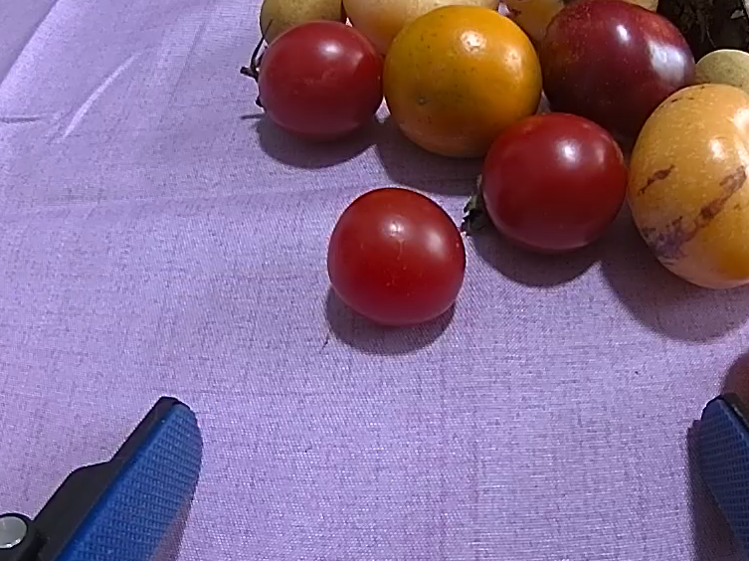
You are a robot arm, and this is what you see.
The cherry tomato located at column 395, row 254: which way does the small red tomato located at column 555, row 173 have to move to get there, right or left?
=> Left.
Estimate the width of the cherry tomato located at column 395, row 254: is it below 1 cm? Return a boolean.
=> False
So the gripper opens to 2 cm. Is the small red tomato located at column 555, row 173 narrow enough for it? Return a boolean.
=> False
